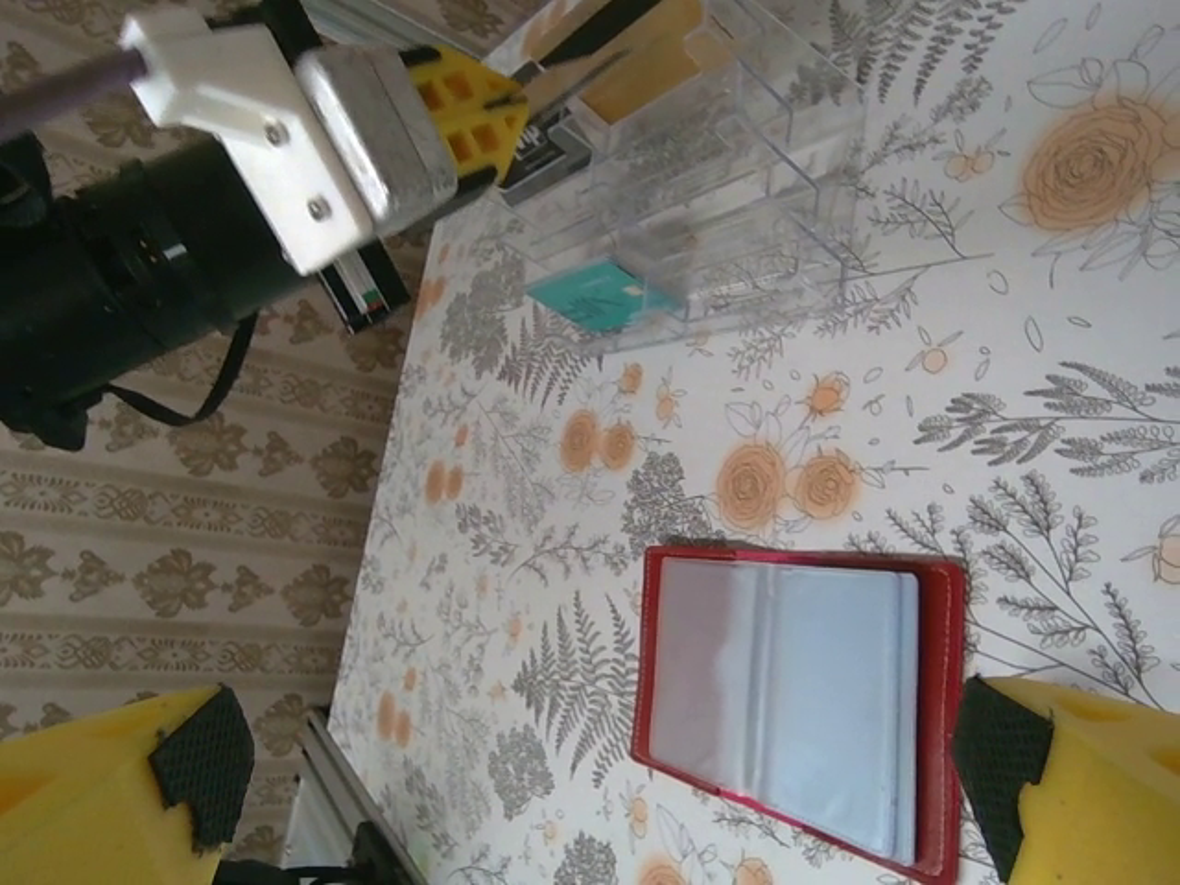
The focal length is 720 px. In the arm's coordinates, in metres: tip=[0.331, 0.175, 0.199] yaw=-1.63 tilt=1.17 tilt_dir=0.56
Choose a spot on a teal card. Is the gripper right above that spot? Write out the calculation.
Teal card: at (596, 295)
Going straight down, the gripper lands at: (1146, 725)
Error right in the image ≈ -0.190 m
Error up in the image ≈ 0.233 m
Image right, in the arm's axes = (cos(yaw), sin(yaw)) = (cos(-1.63), sin(-1.63)) = (-0.059, -0.998)
Image up, in the arm's axes = (-sin(yaw), cos(yaw)) = (0.998, -0.059)
Move = error right × image right + error up × image up = -0.190 × (-0.059, -0.998) + 0.233 × (0.998, -0.059) = (0.244, 0.176) m
Goal = tip + move = (0.331, 0.175) + (0.244, 0.176) = (0.575, 0.351) m
Distance to move = √(0.244² + 0.176²) = 0.301 m
Lined up (within 0.02 m)? 0.301 ≥ 0.02, so no
